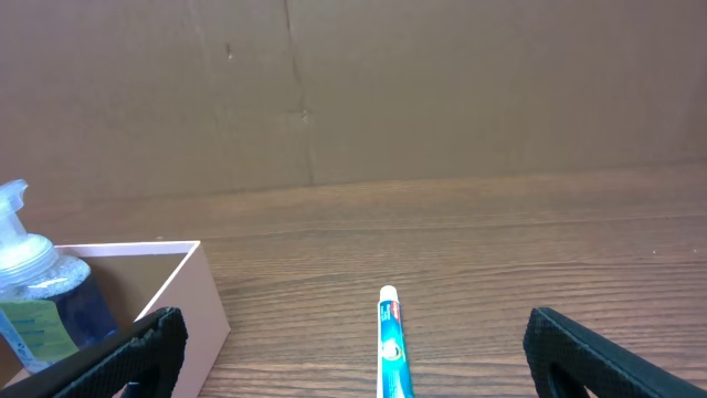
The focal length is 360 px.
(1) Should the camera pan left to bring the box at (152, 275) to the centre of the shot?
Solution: Yes
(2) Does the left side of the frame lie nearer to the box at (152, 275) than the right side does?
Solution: Yes
